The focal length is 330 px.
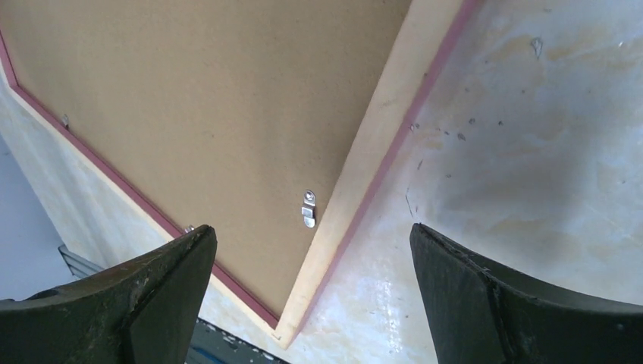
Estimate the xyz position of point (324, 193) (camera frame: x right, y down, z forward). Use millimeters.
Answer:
(2, 5, 187)

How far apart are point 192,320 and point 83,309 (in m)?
0.061

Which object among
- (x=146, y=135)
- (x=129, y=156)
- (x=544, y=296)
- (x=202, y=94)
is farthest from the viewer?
(x=129, y=156)

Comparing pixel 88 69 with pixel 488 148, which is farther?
pixel 88 69

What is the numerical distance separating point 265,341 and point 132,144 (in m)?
0.226

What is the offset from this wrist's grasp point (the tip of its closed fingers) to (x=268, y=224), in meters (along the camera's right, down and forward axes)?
(-0.033, 0.007, 0.076)

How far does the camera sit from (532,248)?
0.441 feet

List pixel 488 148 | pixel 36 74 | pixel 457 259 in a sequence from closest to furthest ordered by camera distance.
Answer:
pixel 457 259 < pixel 488 148 < pixel 36 74

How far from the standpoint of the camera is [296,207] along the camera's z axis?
206mm

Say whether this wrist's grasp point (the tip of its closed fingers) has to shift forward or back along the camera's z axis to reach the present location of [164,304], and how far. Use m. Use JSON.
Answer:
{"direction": "back", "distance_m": 0.051}

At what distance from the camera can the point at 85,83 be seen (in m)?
0.306

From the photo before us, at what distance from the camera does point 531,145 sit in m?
0.120

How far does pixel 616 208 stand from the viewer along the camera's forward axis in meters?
0.113

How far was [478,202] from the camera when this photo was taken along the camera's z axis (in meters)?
0.140

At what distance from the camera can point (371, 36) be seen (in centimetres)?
13.6

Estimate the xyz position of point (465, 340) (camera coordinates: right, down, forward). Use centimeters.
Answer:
(4.2, 4.5, 9.4)

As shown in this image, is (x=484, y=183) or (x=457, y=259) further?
(x=484, y=183)

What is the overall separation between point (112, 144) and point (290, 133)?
9.44 inches

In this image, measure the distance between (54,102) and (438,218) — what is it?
43.7 cm

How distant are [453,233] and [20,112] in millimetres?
592

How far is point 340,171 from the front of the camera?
176mm

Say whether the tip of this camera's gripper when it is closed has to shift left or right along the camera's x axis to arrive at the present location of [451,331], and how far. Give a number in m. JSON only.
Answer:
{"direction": "right", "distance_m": 0.045}

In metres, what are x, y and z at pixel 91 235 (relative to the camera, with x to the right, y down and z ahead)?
(-0.367, 0.081, 0.516)

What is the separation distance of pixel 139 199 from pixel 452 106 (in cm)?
32.1

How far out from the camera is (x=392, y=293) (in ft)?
0.627

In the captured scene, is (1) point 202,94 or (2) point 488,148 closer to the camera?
(2) point 488,148

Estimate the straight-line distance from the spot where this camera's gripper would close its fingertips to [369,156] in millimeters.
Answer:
45
